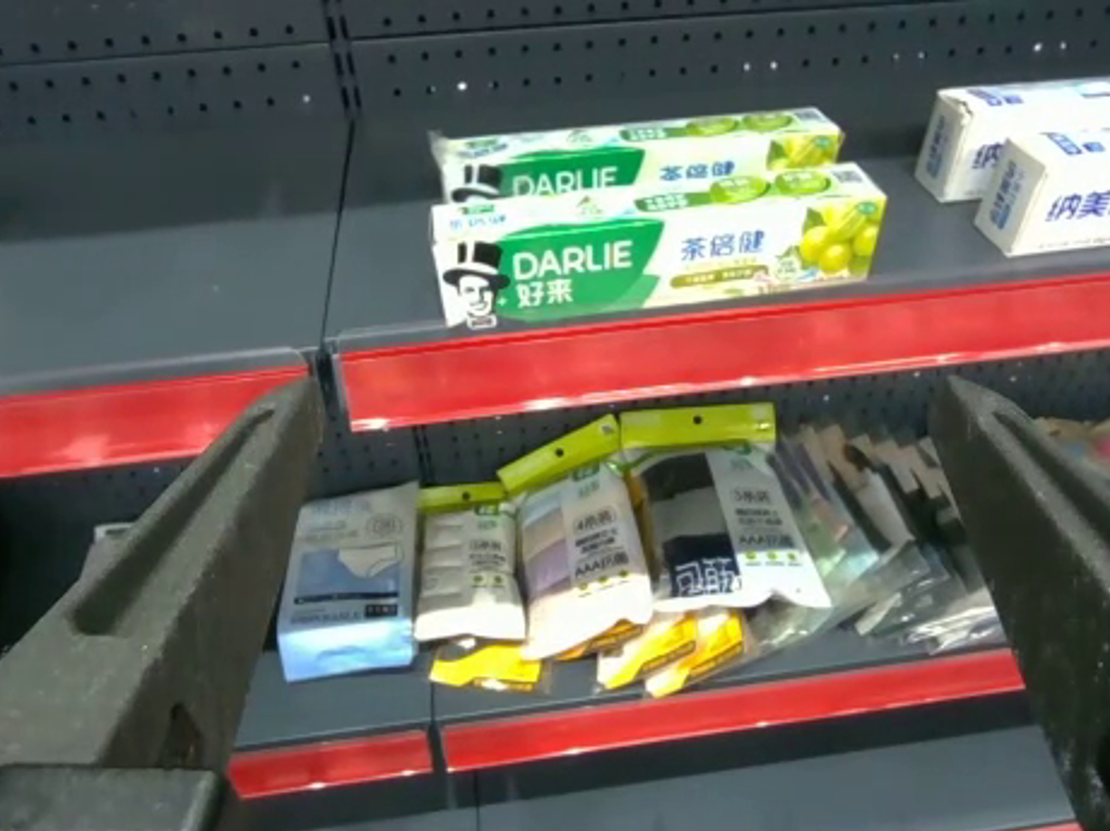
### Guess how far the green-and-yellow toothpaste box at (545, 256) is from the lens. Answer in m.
Approximately 0.382 m.

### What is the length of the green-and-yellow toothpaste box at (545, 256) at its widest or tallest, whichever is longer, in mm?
Approximately 223 mm.

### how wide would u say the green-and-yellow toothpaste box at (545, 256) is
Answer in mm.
Approximately 59 mm.

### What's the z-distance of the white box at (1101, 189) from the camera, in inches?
Approximately 15.6 in.

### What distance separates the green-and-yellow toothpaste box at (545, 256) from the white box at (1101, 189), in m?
Approximately 0.288 m.

